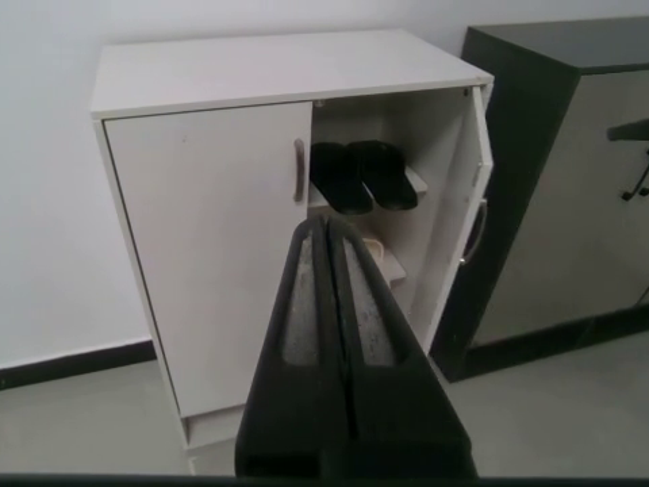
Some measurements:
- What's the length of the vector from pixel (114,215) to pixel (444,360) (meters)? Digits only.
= 0.78
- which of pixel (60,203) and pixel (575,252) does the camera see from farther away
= pixel (575,252)
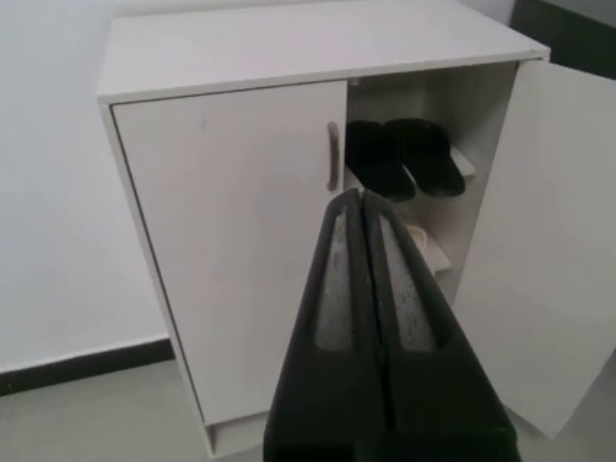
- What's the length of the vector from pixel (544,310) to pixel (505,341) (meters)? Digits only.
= 0.11
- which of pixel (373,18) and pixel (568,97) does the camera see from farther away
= pixel (373,18)
